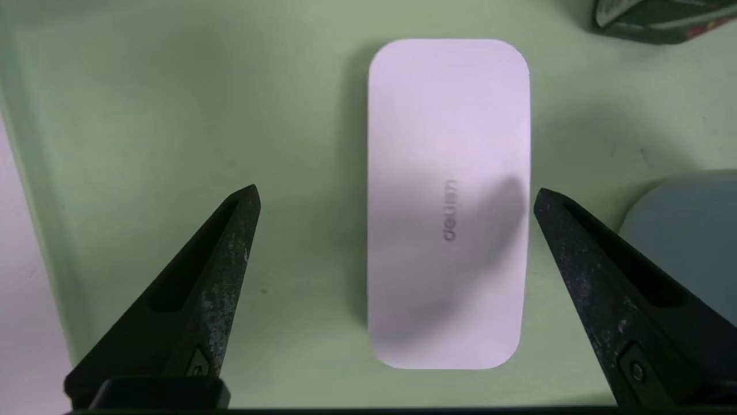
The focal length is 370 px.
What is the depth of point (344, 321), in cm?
17.4
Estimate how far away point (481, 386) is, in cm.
17.5
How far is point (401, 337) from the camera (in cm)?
14.7
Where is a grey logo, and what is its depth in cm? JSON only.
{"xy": [451, 183], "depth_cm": 13.7}
